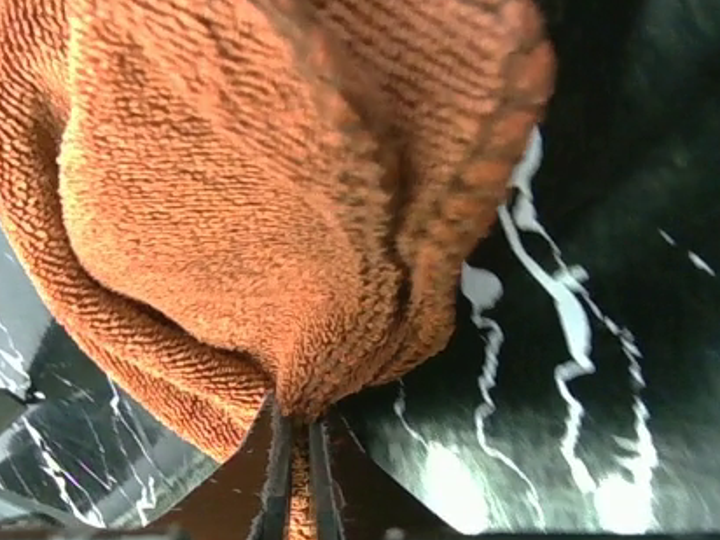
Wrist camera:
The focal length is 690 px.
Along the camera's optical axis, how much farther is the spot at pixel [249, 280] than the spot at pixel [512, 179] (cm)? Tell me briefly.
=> by 2.0 centimeters
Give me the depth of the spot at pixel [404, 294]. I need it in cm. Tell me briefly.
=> Estimated at 11.1 centimeters.
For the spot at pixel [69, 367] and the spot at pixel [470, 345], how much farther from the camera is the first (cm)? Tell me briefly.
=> Estimated 9.5 centimeters.
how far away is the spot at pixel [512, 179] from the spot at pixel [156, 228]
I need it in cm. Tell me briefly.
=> They're about 6.2 centimeters apart.
